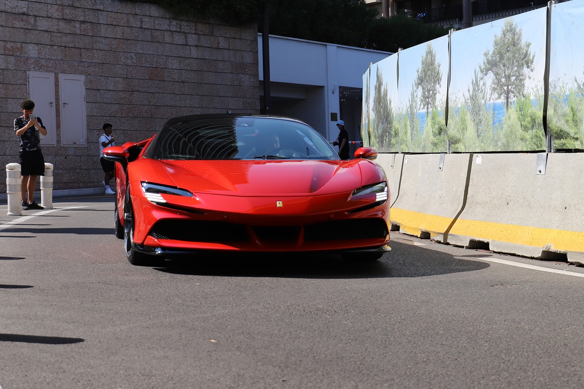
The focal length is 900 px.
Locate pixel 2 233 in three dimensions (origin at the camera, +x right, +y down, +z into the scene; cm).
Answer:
(-345, 47, 1065)

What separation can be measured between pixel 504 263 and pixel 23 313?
13.5 ft

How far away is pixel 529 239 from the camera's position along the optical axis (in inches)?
316

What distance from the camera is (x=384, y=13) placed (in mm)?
62403

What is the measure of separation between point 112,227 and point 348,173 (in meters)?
5.12

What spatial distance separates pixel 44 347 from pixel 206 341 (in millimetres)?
776

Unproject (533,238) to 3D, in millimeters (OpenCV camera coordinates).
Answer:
(2121, 390, 7986)

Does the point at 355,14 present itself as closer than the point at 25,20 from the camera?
No

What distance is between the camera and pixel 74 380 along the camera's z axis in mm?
3644

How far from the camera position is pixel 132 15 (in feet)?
89.3

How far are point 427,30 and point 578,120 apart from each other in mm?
37529

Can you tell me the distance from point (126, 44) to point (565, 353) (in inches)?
957

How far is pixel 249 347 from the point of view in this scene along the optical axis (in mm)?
4293

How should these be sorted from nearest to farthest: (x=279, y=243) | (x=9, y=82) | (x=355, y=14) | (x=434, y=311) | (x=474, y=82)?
(x=434, y=311)
(x=279, y=243)
(x=474, y=82)
(x=9, y=82)
(x=355, y=14)

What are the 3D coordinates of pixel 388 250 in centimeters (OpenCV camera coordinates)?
(79, 46, 738)

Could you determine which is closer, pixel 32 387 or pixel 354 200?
pixel 32 387

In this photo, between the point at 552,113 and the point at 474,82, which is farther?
the point at 474,82

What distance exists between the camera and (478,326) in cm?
487

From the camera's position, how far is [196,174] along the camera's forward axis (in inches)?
284

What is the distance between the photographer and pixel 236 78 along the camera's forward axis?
99.4ft

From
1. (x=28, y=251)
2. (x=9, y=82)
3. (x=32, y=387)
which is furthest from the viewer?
(x=9, y=82)

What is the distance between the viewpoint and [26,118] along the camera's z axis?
14.5 m

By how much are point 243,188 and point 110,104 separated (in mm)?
20384
